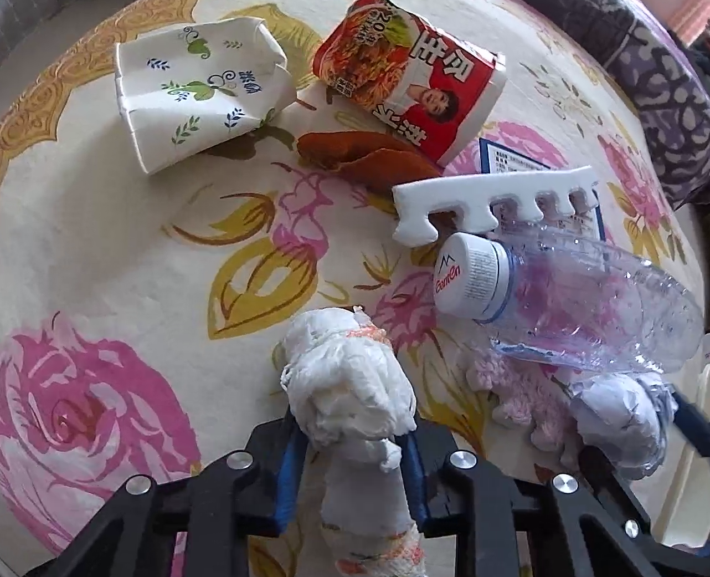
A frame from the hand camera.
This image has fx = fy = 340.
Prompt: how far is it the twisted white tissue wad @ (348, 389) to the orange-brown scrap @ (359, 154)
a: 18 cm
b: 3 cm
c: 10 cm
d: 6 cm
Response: c

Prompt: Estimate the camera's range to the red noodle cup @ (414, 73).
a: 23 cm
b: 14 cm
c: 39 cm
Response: b

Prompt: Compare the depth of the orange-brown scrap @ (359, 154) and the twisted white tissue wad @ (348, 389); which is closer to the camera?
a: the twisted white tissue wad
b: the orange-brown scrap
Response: a

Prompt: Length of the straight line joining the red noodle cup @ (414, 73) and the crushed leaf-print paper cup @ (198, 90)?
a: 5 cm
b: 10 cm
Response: b

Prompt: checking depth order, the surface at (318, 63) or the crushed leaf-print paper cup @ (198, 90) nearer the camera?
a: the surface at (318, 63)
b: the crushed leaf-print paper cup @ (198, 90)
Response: b

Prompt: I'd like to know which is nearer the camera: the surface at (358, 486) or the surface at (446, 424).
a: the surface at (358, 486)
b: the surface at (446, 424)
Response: a

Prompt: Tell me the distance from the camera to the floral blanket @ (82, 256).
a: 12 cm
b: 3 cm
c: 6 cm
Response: a

